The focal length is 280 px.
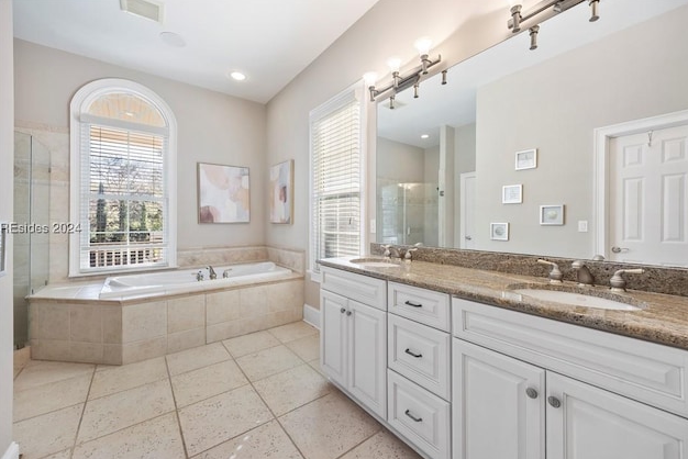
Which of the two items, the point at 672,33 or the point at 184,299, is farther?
the point at 184,299

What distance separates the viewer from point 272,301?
305cm

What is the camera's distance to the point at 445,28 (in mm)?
1841

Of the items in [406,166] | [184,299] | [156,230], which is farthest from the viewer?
[156,230]

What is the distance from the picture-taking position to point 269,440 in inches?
58.4

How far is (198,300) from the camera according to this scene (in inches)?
104

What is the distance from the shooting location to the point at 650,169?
1.09 metres

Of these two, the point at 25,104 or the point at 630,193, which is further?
the point at 25,104

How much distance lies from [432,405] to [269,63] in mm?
3429

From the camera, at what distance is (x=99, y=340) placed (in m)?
2.28

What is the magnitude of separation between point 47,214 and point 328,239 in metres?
2.74

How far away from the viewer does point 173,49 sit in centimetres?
287

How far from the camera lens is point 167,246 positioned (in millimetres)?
3497

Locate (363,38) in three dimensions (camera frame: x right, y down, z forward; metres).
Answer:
(0.17, -1.65, 2.45)

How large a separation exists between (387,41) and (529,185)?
1.62m

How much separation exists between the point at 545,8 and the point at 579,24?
0.60ft

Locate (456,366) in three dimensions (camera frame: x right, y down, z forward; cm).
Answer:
(45, 55, 113)

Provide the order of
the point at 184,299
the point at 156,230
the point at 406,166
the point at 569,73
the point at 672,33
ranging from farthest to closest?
the point at 156,230 → the point at 184,299 → the point at 406,166 → the point at 569,73 → the point at 672,33

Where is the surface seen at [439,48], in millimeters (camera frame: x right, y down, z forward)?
(639, -1212, 1889)

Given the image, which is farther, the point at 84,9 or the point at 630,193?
the point at 84,9

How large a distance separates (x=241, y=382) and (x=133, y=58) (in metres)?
3.42

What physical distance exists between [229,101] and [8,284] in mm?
3233

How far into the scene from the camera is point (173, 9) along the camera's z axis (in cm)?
233
